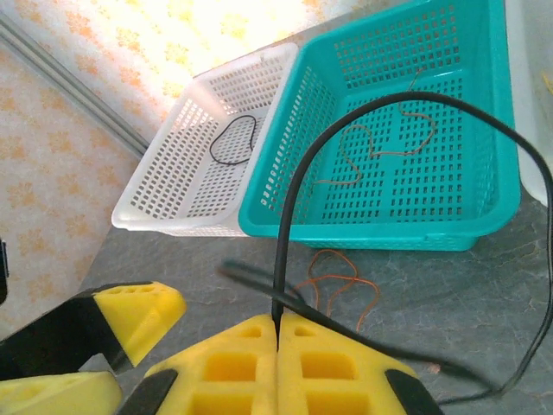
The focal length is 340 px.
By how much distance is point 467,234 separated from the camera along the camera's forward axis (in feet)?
0.806

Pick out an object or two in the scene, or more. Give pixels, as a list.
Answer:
- black cable [298,177]
- thin orange cable [341,274]

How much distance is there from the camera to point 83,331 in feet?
0.757

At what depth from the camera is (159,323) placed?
9.03 inches

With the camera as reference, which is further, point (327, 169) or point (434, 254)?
point (327, 169)

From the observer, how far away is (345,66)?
20.84 inches

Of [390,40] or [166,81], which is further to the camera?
[166,81]

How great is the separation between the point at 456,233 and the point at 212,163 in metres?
0.490

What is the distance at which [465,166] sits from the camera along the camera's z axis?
0.387 meters

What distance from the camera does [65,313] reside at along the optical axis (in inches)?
8.76

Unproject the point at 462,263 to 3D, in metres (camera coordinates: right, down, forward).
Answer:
(0.183, 0.059, 0.336)

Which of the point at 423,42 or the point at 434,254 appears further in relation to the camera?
the point at 423,42

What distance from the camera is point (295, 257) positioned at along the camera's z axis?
443 mm

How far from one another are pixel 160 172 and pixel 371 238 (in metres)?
0.435

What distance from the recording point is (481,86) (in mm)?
376

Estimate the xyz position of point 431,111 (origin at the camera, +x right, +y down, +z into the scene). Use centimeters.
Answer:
(20.6, -12.6, 45.6)

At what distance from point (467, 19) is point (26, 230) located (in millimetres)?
829

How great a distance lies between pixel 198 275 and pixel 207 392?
0.476m
